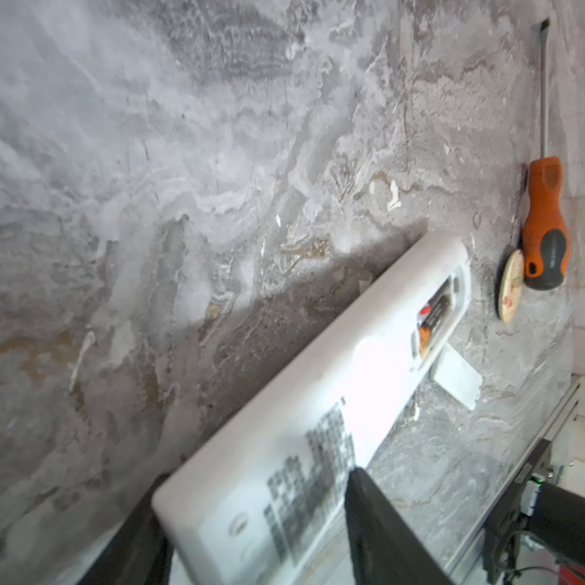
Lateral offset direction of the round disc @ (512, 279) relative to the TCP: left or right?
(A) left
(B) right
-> (B)
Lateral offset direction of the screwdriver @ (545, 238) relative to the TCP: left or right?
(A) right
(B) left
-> (A)
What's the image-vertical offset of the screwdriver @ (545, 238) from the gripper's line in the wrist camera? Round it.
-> up: 1 cm
